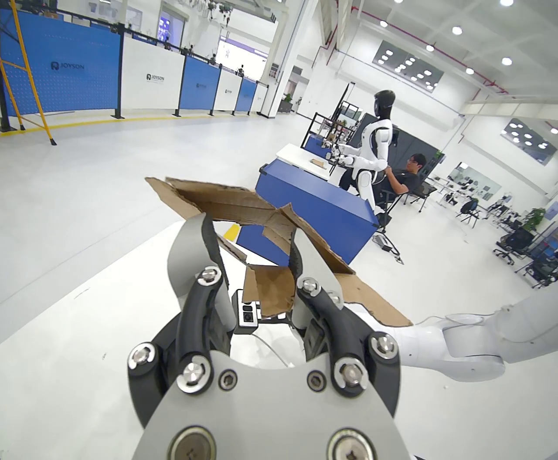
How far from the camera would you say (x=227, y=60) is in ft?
19.317

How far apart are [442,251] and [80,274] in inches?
187.19

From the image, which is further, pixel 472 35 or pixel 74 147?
pixel 472 35

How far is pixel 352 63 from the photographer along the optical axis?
601.4 cm

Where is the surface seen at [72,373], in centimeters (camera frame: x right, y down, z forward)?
(-32.2, 22.2, 30.7)

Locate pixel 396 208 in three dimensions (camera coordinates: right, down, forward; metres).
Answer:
(2.827, -0.611, 4.644)

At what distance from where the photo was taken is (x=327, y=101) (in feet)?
21.664

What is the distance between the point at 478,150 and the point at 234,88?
285.32 inches

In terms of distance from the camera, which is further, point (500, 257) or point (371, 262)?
point (500, 257)

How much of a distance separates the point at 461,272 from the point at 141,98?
18.895 feet

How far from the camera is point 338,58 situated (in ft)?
19.865

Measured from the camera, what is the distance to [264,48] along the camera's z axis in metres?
5.611

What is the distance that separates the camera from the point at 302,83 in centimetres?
661.9

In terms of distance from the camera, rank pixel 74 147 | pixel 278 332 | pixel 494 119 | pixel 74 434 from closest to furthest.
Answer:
pixel 74 434, pixel 278 332, pixel 74 147, pixel 494 119

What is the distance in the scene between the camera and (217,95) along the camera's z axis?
490.9 cm

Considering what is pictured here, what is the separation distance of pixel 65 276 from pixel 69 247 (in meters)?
0.225

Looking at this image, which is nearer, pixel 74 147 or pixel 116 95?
pixel 74 147

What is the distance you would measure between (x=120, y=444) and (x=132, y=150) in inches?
111.18

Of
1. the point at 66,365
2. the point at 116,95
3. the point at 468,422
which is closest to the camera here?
the point at 66,365

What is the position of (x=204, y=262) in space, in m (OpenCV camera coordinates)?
(-0.032, 0.013, 0.100)

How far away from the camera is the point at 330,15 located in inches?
222.40

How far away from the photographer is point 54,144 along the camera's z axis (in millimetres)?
1874

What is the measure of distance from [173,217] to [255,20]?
6.739m
